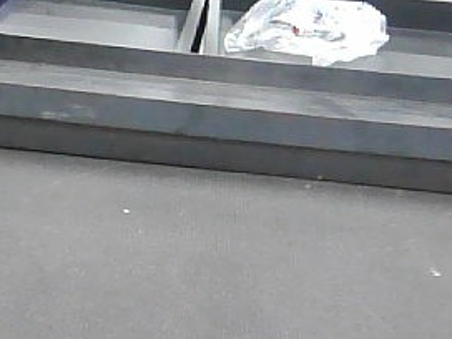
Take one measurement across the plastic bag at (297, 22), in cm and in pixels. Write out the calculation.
Real size ≈ 27.3 cm
Edges: (245, 15), (388, 36)
Size in the image = √((388 − 245)² + (36 − 15)²) = 145 px
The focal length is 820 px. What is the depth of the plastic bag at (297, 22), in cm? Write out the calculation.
Distance from the camera = focal length × real size / size in the image = 820 × 27.3 / 145 = 154.4 cm
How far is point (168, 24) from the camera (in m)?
1.656
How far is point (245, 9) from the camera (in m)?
1.699
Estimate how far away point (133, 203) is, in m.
0.827
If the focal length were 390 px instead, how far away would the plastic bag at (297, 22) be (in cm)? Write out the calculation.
Distance from the camera = focal length × real size / size in the image = 390 × 27.3 / 145 = 73.4 cm
